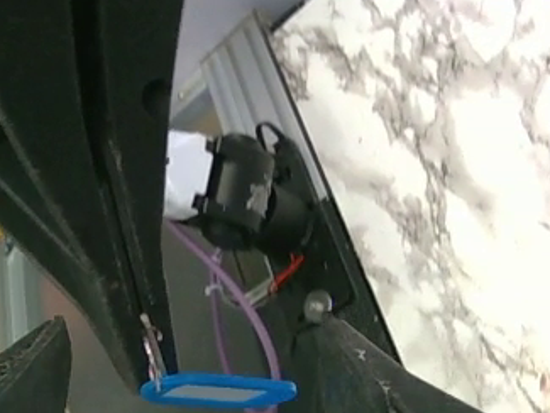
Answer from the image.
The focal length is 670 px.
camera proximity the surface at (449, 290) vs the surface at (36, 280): the surface at (449, 290)
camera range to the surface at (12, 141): 139 millimeters
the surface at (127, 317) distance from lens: 165 millimeters
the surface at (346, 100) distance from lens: 664 millimeters
